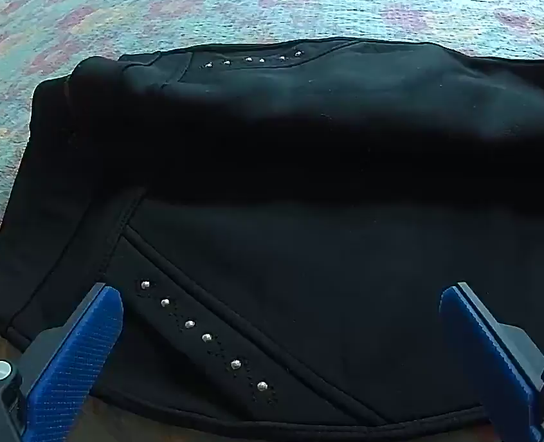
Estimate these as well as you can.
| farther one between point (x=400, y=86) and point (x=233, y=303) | Point (x=400, y=86). |
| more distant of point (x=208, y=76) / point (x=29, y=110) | Point (x=29, y=110). |
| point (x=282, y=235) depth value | 22cm. |
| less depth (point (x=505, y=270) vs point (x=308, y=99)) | Point (x=505, y=270). |
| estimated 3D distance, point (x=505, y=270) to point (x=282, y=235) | 13cm. |
